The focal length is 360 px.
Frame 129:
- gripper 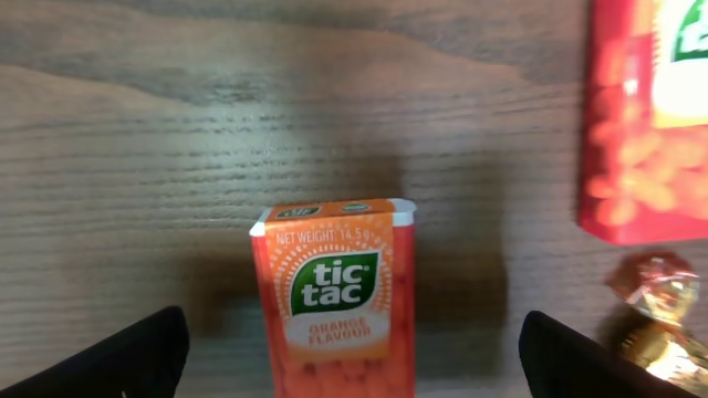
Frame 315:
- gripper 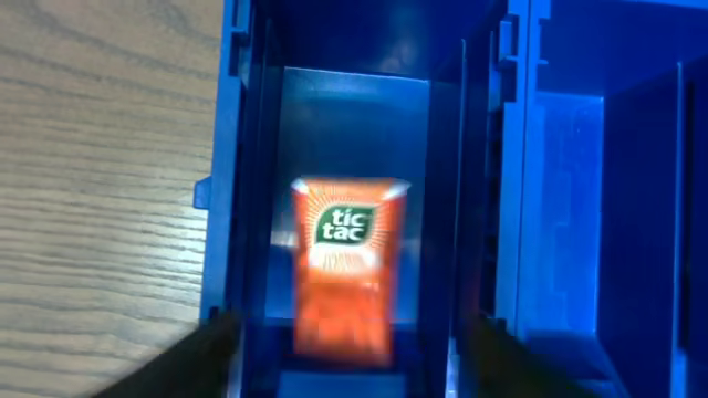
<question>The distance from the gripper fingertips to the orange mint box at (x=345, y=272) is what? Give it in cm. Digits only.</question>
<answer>5.3</answer>
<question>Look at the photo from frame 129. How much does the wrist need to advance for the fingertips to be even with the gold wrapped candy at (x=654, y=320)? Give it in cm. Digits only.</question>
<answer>0.8</answer>
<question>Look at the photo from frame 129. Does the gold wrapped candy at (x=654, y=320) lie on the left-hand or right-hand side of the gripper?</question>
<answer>right</answer>
